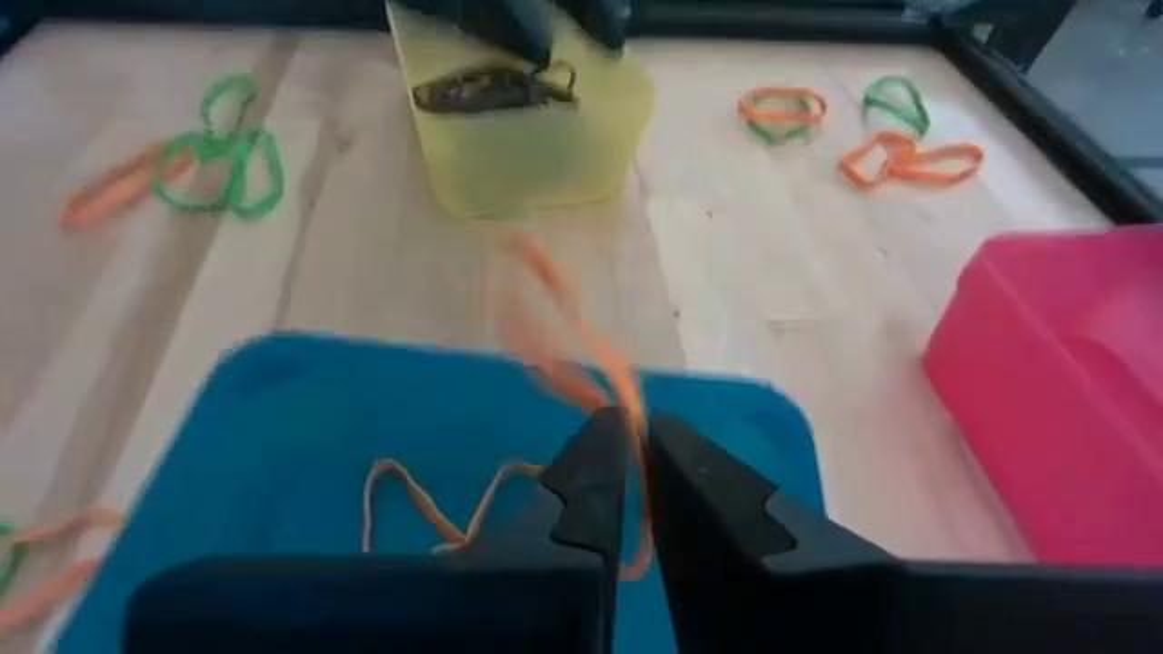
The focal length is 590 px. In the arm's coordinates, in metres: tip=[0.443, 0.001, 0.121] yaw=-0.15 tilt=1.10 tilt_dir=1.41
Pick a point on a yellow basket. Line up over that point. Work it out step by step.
Yellow basket: at (515, 160)
Spot straight below the gripper: (607, 629)
Gap right in the picture ~ -0.045 m
Gap up in the picture ~ 0.210 m
Picture right, in the arm's axes = (cos(yaw), sin(yaw)) = (cos(-0.15), sin(-0.15)) = (0.989, -0.149)
Picture up, in the arm's axes = (-sin(yaw), cos(yaw)) = (0.149, 0.989)
Move = gap right * picture right + gap up * picture up = -0.045 * (0.989, -0.149) + 0.210 * (0.149, 0.989) = (-0.013, 0.214) m
New position = tip + move = (0.443, 0.001) + (-0.013, 0.214) = (0.430, 0.215) m
Length of the move = sqrt((-0.013)**2 + 0.214**2) = 0.214 m
Lined up before moving (within 0.02 m)? 0.214 >= 0.02, so no
